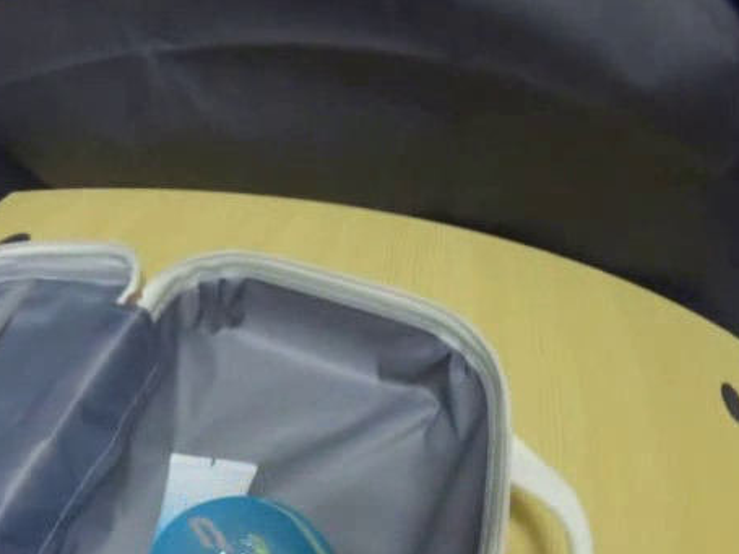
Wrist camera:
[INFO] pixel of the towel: not in this picture
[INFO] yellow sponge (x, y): no yellow sponge in view
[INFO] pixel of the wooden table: (645, 340)
